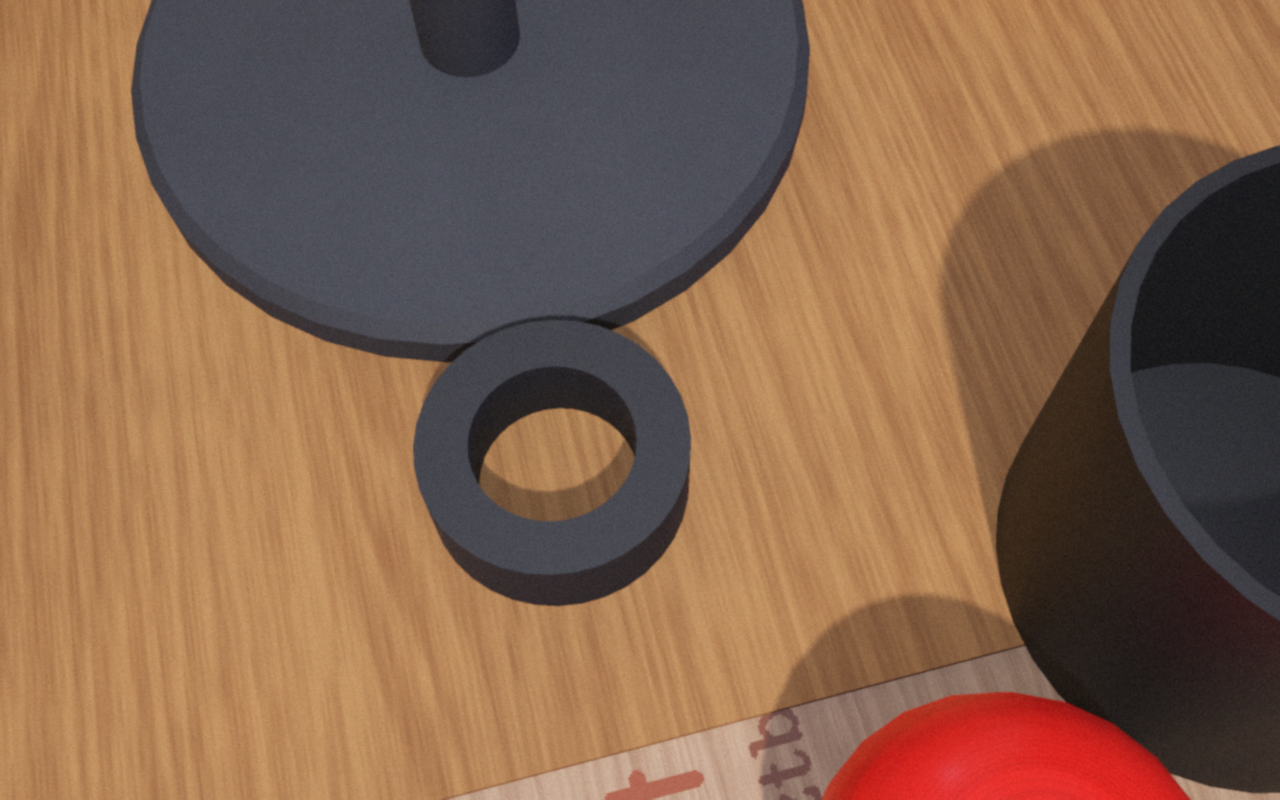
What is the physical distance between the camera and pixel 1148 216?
11.83 inches

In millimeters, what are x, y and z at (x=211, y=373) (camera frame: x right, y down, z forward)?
(-90, -6, 287)

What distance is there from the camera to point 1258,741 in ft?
0.717

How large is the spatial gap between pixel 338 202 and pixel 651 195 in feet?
0.217

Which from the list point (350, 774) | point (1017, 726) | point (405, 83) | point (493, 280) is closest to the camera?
point (1017, 726)

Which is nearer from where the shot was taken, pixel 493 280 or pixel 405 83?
pixel 493 280

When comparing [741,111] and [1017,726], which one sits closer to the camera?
[1017,726]

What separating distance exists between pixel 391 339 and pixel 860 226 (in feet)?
0.343

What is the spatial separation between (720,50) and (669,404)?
9.1cm

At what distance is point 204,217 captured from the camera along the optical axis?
11.32 inches

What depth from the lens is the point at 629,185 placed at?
289 mm

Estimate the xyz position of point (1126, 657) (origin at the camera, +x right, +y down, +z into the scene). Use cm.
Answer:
(7.9, 4.2, 22.3)

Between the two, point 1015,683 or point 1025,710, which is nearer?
point 1025,710

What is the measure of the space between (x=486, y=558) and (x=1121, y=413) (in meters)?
0.113

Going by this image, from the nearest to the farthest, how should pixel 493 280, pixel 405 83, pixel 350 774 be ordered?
pixel 350 774 → pixel 493 280 → pixel 405 83

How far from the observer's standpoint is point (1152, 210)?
11.86 inches

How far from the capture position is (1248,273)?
0.248 metres

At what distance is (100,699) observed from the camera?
25.8 centimetres

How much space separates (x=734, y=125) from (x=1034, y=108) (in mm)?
73

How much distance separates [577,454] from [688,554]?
31mm

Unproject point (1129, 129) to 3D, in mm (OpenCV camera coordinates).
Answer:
(111, -61, 311)

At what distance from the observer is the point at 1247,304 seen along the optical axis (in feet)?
0.848

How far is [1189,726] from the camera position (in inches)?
8.89
